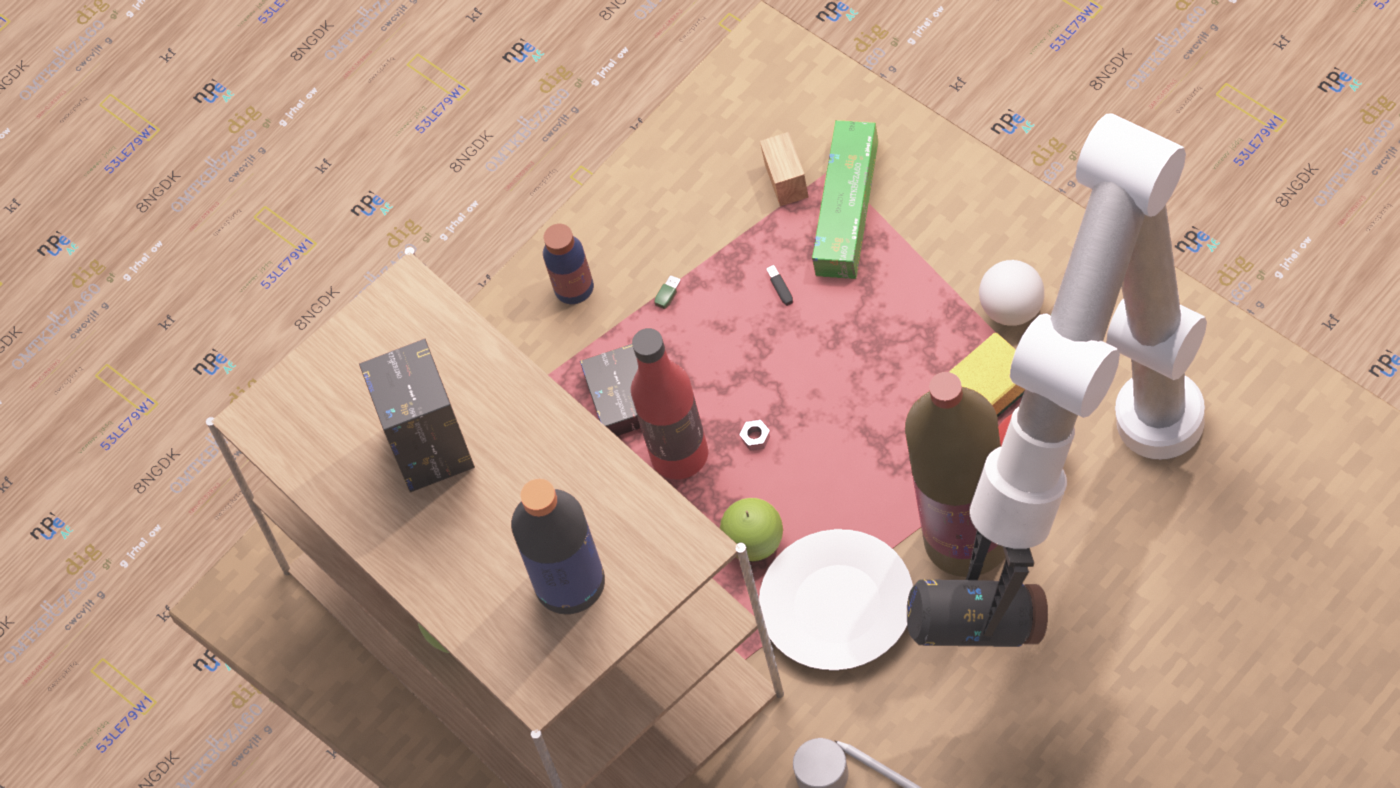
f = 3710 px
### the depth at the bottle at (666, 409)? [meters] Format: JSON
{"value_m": 3.64}

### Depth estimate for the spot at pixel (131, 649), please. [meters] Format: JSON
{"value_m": 4.48}

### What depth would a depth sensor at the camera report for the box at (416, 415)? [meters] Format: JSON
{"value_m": 3.32}

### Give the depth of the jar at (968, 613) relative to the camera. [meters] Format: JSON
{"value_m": 3.44}

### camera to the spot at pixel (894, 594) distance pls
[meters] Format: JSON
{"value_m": 3.66}

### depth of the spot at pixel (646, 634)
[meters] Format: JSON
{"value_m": 3.33}

